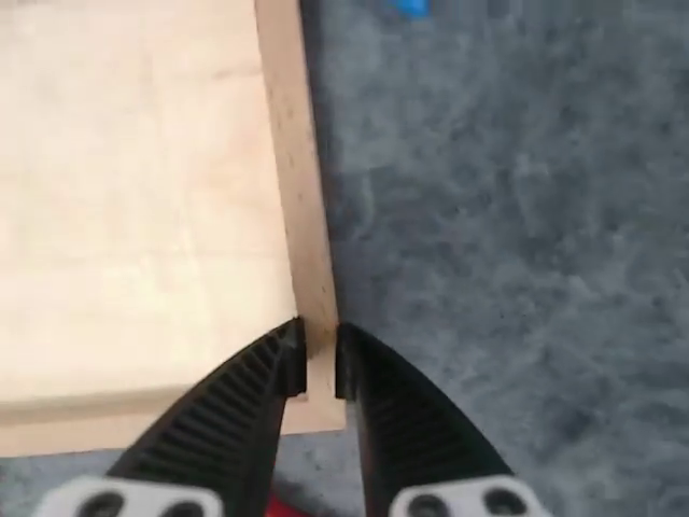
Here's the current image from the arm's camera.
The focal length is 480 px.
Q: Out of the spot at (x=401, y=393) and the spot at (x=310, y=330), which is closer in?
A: the spot at (x=401, y=393)
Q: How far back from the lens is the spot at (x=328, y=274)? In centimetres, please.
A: 12.3 cm
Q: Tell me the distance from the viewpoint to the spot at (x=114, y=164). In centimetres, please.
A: 12.2 cm
